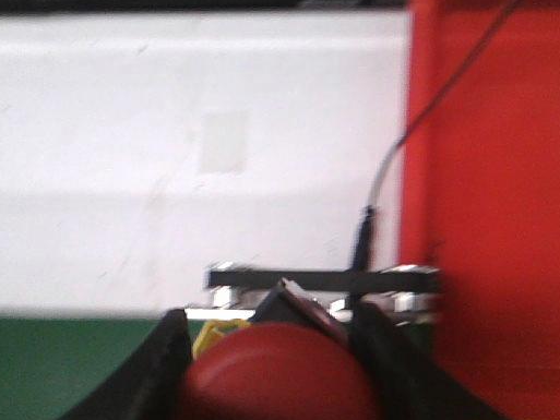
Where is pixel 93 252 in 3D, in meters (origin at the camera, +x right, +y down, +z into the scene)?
(-0.117, 0.027, 0.337)

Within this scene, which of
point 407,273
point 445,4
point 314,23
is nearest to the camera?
point 407,273

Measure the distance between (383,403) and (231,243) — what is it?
0.25 m

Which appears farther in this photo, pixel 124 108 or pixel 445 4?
pixel 124 108

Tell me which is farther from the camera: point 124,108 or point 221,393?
point 124,108

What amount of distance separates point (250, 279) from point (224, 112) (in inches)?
4.98

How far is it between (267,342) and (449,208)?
0.823ft

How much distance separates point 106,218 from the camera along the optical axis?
1.119 feet

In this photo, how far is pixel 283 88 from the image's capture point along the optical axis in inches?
13.68

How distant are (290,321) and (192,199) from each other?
216mm

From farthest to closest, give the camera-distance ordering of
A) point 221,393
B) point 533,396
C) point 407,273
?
point 533,396 → point 407,273 → point 221,393

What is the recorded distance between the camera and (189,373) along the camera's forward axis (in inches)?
3.64

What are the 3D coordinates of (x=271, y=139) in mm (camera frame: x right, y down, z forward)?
(-6, -45, 342)

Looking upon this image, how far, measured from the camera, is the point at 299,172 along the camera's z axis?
0.34 metres

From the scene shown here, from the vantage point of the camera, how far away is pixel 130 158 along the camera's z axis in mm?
348

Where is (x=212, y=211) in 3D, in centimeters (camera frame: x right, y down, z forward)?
(-4.3, 0.1, 33.6)

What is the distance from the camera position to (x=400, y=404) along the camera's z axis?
0.08 metres

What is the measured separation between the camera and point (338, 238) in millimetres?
325

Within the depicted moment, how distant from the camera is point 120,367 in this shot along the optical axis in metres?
0.09

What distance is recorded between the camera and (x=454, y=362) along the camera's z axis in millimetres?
303

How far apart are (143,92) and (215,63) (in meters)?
0.05

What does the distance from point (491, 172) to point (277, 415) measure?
0.901 ft

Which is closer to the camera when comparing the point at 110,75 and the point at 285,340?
the point at 285,340
